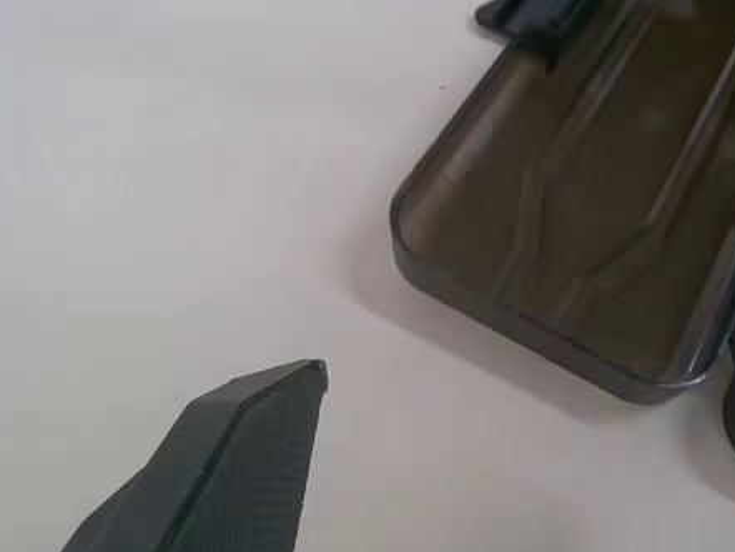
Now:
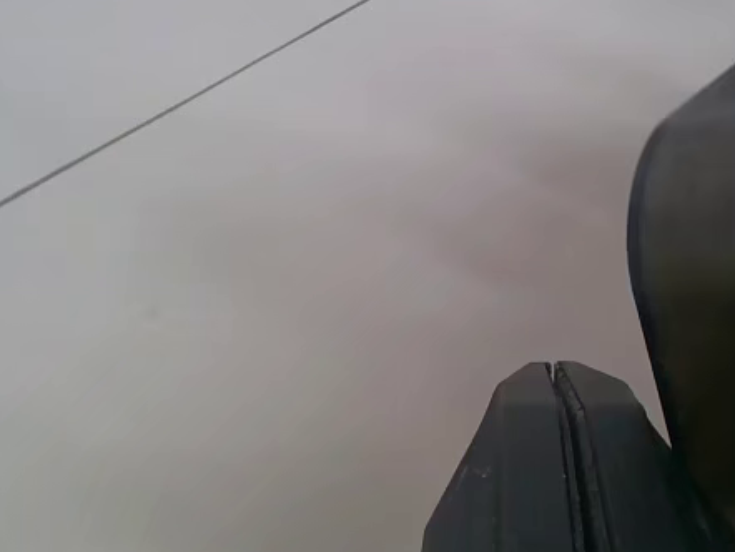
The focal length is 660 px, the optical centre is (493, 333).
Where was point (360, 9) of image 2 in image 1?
out of view
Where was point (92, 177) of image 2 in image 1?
out of view
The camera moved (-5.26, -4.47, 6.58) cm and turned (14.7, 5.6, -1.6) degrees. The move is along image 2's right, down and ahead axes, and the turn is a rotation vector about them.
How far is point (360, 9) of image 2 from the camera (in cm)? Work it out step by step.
Same point in image 1: out of view, so can't triangulate
Estimated depth ~ 22.0 cm
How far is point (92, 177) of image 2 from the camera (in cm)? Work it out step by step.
Same point in image 1: out of view, so can't triangulate
Estimated depth ~ 15.6 cm
